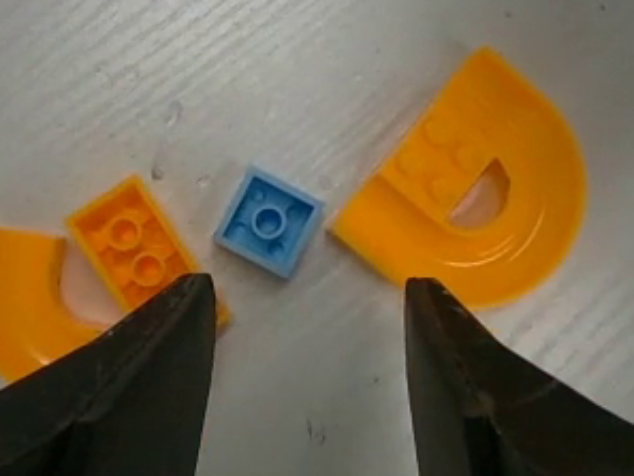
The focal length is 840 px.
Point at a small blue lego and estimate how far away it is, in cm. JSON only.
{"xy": [270, 223], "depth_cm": 16.3}
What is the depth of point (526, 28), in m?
0.18
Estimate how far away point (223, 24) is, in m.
0.17
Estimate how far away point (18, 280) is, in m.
0.15
